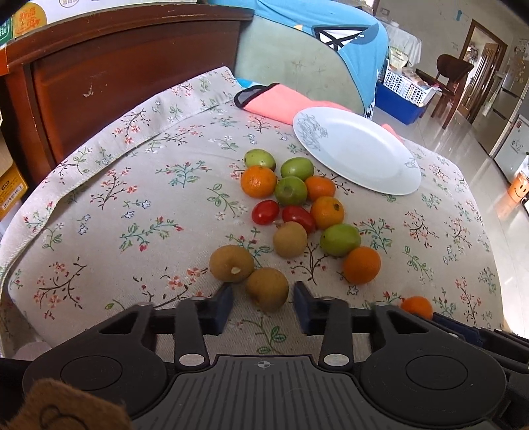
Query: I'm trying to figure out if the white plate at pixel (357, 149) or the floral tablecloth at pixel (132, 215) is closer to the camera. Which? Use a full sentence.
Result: When the white plate at pixel (357, 149) and the floral tablecloth at pixel (132, 215) are compared by distance to the camera, the closer is the floral tablecloth.
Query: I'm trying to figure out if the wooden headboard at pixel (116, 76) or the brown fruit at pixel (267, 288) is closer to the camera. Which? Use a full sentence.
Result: When the wooden headboard at pixel (116, 76) and the brown fruit at pixel (267, 288) are compared by distance to the camera, the closer is the brown fruit.
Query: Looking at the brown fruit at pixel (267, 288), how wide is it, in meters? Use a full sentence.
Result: For the brown fruit at pixel (267, 288), the width is 0.027 m.
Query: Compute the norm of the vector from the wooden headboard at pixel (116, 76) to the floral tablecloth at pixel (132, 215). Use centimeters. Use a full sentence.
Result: distance from the wooden headboard at pixel (116, 76) to the floral tablecloth at pixel (132, 215) is roughly 19.2 cm
